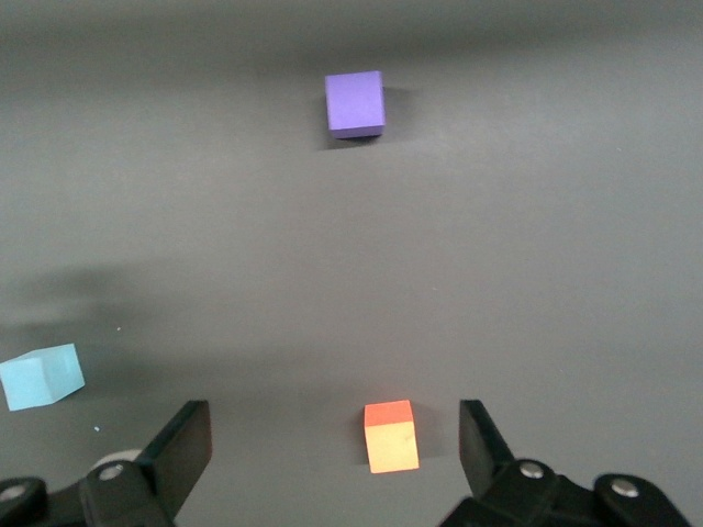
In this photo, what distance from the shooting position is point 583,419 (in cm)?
57.8

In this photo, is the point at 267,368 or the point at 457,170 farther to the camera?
the point at 267,368

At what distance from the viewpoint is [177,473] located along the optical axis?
12.5 cm

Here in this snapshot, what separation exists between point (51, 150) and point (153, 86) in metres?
0.16

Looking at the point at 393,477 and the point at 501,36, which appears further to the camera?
the point at 393,477

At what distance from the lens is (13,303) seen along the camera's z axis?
1.898ft

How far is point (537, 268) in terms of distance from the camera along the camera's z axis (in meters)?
0.55

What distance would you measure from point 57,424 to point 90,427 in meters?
0.05

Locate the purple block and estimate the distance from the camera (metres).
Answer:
[354, 104], 0.485 metres

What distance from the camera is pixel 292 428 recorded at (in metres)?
0.59

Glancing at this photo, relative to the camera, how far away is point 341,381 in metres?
0.58

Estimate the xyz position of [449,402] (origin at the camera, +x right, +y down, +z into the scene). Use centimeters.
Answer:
(13.0, 18.8, 58.0)

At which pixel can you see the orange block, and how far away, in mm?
(392,436), 531 mm

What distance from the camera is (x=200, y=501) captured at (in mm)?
609

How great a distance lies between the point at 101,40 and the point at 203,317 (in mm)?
376

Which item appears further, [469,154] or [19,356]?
[19,356]

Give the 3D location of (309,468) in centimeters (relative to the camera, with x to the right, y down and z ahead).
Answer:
(-6.4, 28.7, 59.8)

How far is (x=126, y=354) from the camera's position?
583mm

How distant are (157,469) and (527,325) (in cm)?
53.2
